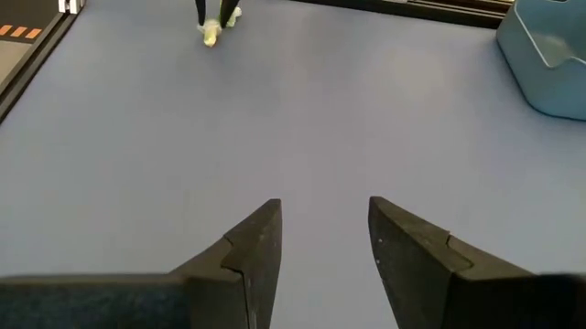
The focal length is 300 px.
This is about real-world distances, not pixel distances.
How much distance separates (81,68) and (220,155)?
7.14 inches

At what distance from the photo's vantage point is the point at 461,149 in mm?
323

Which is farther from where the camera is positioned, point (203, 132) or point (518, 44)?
point (518, 44)

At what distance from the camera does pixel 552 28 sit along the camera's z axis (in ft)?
1.519

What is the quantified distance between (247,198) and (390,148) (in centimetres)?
15.6

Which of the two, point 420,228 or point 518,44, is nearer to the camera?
point 420,228

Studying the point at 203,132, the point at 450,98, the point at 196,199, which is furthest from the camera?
the point at 450,98

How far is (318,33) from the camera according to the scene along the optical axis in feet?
1.306

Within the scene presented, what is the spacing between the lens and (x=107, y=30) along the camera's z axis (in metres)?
0.339

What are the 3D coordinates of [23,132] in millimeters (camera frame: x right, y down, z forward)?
(-234, -30, 253)

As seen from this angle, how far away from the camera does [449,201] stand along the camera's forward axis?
282 millimetres

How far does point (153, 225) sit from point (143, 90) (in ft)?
0.491

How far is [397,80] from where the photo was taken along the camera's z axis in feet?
1.215

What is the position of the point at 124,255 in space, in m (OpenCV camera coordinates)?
(-0.122, 0.064, 0.211)

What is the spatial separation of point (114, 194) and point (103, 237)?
0.117ft

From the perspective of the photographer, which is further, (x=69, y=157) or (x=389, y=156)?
(x=389, y=156)

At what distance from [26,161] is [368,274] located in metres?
0.288

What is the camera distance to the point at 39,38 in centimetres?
31.1

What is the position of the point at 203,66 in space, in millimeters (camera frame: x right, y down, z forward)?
(-102, -112, 332)

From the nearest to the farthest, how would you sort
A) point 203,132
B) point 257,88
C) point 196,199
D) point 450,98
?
1. point 196,199
2. point 203,132
3. point 257,88
4. point 450,98

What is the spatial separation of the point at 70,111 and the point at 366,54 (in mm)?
337

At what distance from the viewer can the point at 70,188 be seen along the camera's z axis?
23.2 centimetres

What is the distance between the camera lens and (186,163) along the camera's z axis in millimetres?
261
